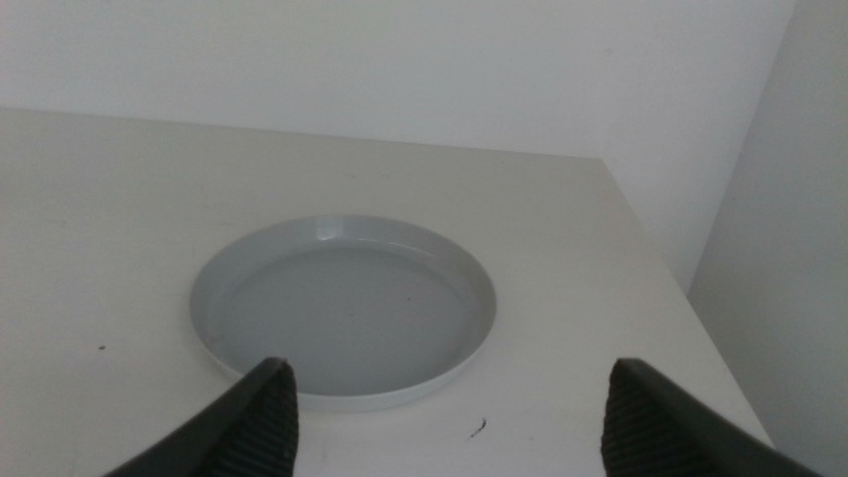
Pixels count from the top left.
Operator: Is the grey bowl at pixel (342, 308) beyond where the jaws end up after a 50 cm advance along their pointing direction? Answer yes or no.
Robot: No.
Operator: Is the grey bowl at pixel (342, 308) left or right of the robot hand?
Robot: left
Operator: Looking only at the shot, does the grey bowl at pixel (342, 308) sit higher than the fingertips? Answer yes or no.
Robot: Yes.
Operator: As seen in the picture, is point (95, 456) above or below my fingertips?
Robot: Below.
